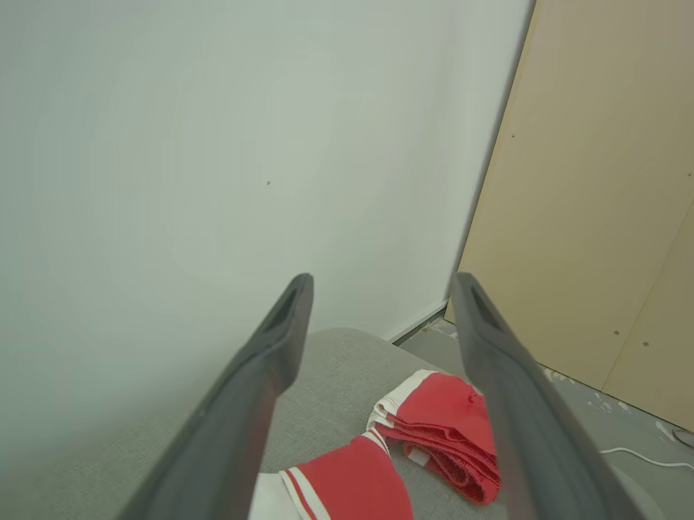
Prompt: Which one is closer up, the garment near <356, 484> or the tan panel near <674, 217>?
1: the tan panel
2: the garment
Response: 2

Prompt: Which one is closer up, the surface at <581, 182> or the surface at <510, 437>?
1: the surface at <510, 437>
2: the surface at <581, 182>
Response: 1

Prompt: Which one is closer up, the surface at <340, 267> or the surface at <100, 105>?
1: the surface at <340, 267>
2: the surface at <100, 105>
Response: 2

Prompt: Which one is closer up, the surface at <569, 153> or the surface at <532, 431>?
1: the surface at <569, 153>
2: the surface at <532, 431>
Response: 2

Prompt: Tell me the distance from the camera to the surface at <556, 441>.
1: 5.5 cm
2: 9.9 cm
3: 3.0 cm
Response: 1

